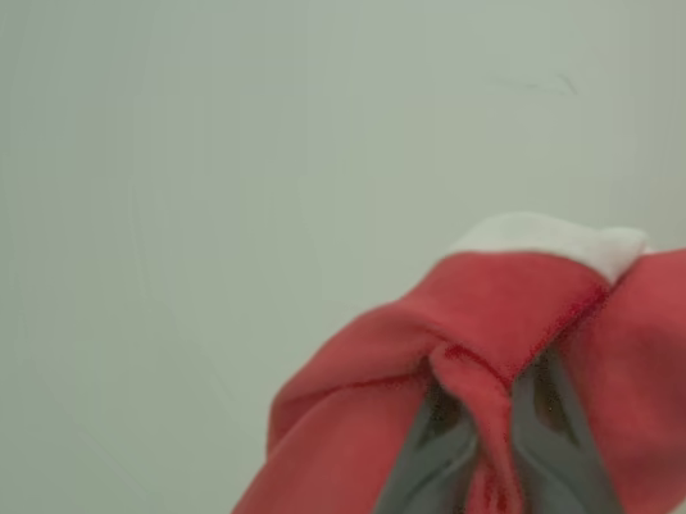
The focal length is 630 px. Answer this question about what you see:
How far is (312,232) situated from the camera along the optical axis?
42.0cm

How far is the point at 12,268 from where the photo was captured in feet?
1.20

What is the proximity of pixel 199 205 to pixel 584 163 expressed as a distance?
29.7cm

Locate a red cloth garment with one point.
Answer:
(332, 464)

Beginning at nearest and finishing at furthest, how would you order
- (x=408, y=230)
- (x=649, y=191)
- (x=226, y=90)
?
(x=226, y=90) < (x=408, y=230) < (x=649, y=191)

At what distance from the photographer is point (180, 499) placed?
393mm

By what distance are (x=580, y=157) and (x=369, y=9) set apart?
0.20 meters

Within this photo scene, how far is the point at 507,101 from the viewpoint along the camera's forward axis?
18.32 inches

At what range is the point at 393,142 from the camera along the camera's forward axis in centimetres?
43.7

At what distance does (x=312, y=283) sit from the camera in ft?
1.38

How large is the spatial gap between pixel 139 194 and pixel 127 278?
48mm

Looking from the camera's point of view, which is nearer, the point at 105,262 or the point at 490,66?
the point at 105,262

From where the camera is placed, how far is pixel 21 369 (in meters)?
0.37

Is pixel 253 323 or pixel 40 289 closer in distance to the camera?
pixel 40 289

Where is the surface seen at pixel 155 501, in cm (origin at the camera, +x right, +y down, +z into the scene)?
(-10.8, 14.4, 38.8)

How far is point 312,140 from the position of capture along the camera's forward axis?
418 millimetres

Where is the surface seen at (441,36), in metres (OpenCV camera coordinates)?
(0.069, -0.155, 0.447)

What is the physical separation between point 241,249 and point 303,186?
0.06 meters
